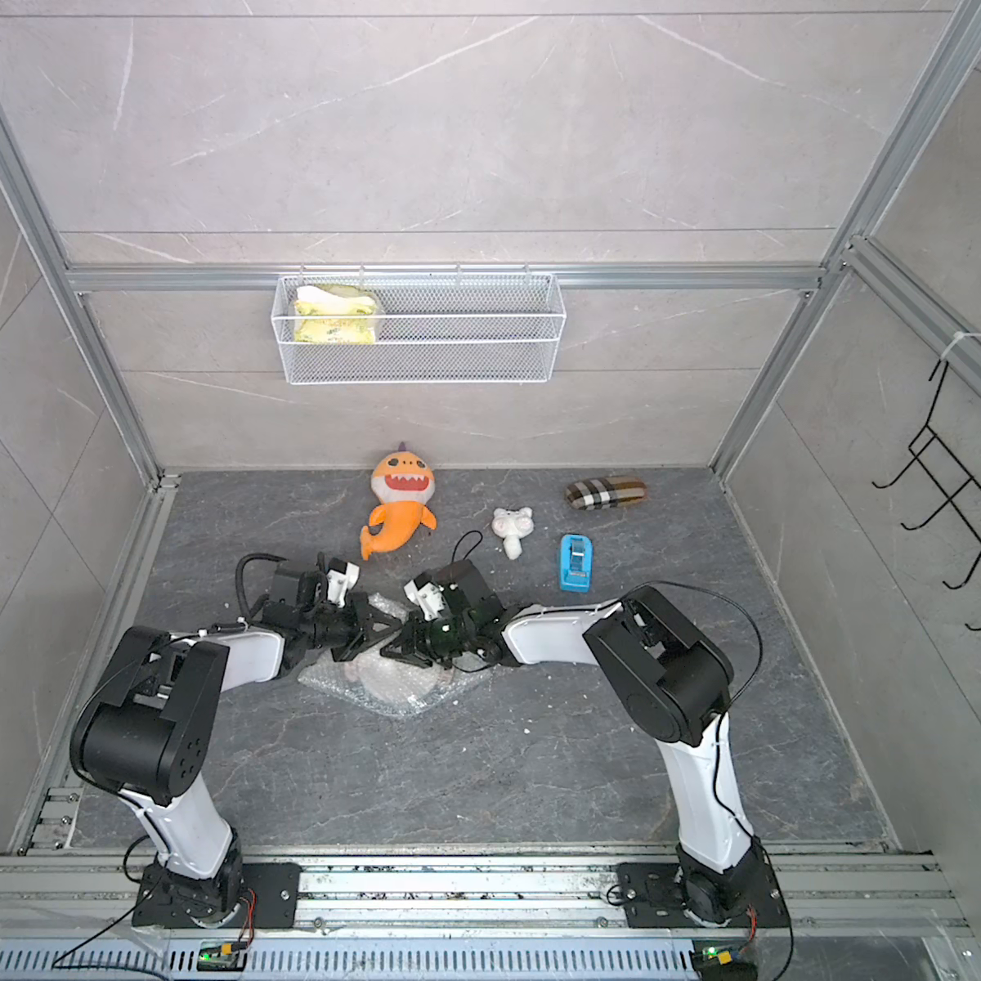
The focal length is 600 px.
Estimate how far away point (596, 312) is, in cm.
99.3
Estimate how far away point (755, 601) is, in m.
1.036
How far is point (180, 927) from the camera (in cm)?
72.9
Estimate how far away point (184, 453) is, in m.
1.222
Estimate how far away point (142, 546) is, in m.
1.144
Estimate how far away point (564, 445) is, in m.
1.217
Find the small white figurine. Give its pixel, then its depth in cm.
(512, 526), 109.3 cm
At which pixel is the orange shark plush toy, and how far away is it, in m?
(402, 480), 1.100 m
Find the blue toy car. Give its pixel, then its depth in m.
(578, 559), 1.045 m
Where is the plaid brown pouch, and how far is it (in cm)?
(604, 492), 114.4 cm
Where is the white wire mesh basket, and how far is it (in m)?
(329, 330), 0.882 m
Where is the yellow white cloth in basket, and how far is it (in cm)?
(327, 314), 88.8 cm
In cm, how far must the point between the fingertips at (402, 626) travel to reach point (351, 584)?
10.2
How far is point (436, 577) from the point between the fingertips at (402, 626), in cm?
11.7
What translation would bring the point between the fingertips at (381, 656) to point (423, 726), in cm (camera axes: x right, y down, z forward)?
6.6, 9.3, -5.6
